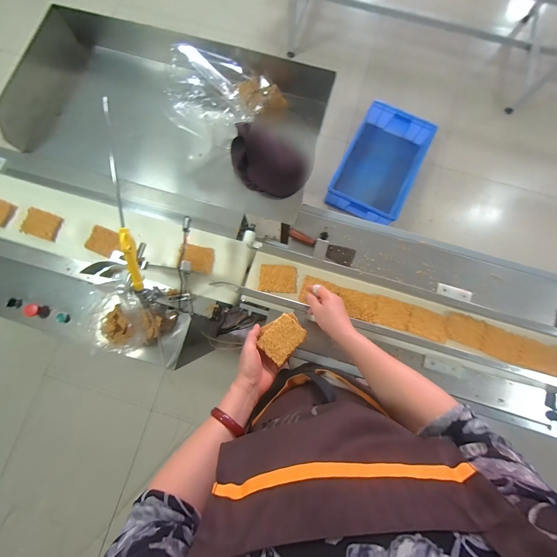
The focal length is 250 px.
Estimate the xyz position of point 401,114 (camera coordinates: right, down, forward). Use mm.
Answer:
(690, -921, 1391)

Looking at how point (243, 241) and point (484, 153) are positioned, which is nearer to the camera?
point (243, 241)

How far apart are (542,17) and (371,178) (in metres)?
1.355

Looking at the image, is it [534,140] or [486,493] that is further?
[534,140]

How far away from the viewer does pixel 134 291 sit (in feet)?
1.735

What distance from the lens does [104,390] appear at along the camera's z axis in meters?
1.509

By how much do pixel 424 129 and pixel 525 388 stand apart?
1396mm

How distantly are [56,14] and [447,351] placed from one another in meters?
1.377

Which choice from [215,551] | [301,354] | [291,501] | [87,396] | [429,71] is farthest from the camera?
[429,71]

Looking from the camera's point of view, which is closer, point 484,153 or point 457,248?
point 457,248

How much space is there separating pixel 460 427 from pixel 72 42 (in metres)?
1.333

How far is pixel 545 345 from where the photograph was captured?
1.915 ft

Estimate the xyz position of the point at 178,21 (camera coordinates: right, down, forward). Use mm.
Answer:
(-674, -1740, 1672)

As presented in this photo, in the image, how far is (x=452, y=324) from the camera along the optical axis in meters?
0.592

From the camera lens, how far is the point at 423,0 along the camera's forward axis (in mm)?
1688

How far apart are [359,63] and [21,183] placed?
1995 mm

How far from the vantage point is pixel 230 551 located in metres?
0.173

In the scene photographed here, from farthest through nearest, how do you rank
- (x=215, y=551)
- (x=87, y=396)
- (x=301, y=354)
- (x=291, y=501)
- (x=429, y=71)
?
(x=429, y=71)
(x=87, y=396)
(x=301, y=354)
(x=291, y=501)
(x=215, y=551)

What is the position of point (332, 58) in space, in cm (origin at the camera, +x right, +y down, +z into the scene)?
(36.6, -148.8, 167.5)

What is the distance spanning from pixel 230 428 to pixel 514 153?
2.169 meters

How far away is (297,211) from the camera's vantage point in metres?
0.647

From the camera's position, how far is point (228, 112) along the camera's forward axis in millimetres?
676

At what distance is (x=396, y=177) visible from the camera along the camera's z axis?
58.95 inches
